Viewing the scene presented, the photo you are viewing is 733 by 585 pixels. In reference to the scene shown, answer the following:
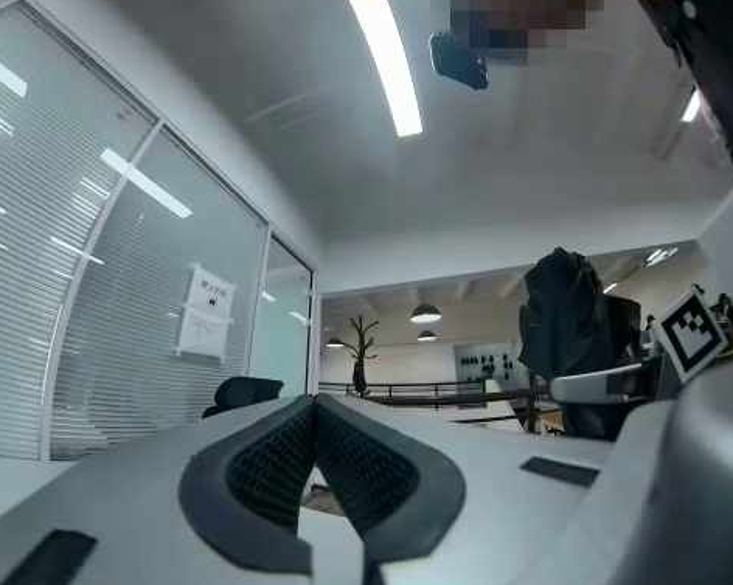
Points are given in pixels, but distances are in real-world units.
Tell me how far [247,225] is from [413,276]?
64.82 inches

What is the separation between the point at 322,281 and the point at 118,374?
2132 mm

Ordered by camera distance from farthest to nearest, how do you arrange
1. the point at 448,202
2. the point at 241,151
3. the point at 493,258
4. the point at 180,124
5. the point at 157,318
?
1. the point at 448,202
2. the point at 493,258
3. the point at 241,151
4. the point at 180,124
5. the point at 157,318

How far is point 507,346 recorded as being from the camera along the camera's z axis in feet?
23.654

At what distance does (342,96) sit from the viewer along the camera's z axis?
1.639 m

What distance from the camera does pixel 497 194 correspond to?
8.155 ft

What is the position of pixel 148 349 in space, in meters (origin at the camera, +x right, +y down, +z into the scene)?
(-0.900, 0.262, 0.713)

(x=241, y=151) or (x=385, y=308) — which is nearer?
(x=241, y=151)

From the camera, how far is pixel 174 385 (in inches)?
32.02

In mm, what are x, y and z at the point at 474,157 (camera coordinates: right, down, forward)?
(1294, -1512, 2444)

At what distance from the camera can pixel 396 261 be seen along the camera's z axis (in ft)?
8.254

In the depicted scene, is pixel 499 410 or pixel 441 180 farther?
pixel 499 410

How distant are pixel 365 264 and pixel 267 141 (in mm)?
1581

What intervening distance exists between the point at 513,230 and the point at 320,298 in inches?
85.49

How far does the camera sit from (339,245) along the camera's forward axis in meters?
2.738

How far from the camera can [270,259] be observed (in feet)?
5.738

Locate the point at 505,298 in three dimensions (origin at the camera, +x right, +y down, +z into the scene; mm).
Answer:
(4067, 202, 6654)

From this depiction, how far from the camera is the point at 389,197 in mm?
2815

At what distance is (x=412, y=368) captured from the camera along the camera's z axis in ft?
20.892

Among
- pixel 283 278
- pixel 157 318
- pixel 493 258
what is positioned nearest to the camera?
pixel 157 318

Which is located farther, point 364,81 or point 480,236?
point 480,236

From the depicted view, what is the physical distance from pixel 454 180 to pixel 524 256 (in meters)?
1.216

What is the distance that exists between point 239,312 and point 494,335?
22.397ft
